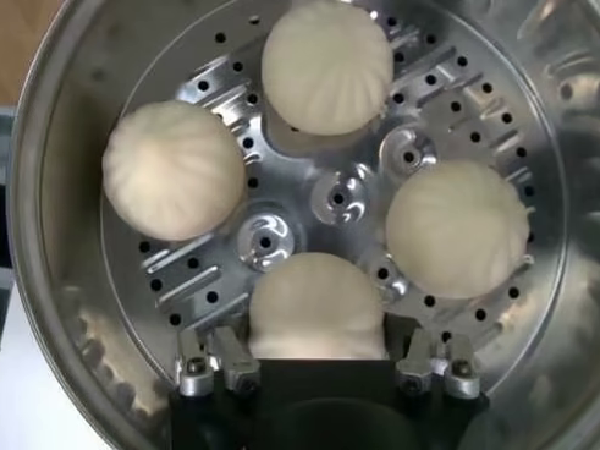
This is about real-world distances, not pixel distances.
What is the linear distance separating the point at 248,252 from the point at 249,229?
0.01m

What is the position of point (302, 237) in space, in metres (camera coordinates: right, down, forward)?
(0.001, 0.008, 0.240)

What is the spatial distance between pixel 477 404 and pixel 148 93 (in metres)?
0.24

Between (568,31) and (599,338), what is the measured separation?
5.87 inches

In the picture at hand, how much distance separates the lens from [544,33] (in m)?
0.21

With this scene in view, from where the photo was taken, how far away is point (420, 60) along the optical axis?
25.3 centimetres

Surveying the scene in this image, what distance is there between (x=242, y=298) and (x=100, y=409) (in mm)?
95

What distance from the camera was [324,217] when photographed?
24.2 cm

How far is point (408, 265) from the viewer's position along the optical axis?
22.0 cm

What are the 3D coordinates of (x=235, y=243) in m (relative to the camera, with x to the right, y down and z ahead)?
(-0.039, 0.011, 0.239)

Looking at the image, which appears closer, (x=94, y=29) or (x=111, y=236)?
(x=94, y=29)

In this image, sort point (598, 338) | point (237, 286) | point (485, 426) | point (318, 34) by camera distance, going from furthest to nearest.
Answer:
point (237, 286) → point (318, 34) → point (598, 338) → point (485, 426)

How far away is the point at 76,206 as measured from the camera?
20.8 centimetres

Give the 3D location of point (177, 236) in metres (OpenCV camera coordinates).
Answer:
(-0.065, 0.006, 0.213)

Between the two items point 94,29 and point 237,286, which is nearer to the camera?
point 94,29

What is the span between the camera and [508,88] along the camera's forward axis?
24.8 centimetres

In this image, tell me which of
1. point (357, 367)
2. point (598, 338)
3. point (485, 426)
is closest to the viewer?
point (485, 426)

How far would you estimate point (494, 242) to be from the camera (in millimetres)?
196

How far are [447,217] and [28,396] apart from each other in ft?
1.31

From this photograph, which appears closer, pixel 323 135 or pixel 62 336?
pixel 62 336

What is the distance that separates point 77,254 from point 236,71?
0.14 metres

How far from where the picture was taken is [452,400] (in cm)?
14.6

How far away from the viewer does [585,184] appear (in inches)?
8.48
